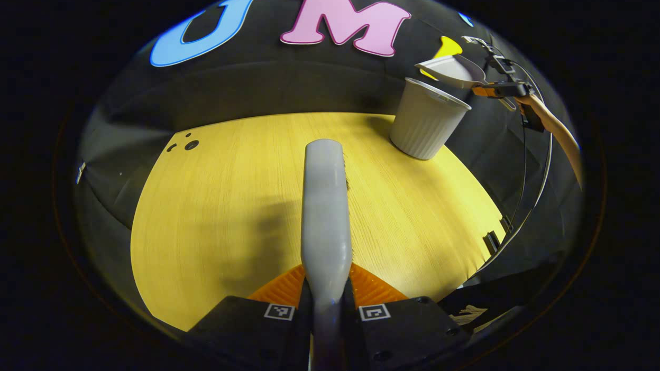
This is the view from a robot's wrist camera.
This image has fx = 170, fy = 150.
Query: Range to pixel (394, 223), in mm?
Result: about 330 mm
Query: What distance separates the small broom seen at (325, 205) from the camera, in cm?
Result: about 12.0 cm
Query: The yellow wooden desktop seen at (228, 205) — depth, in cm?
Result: about 30.5 cm
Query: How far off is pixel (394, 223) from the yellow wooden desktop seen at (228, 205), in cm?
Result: about 35.0 cm
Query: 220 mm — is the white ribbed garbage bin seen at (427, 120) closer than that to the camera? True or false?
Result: false
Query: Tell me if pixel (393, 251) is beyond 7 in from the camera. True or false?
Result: true
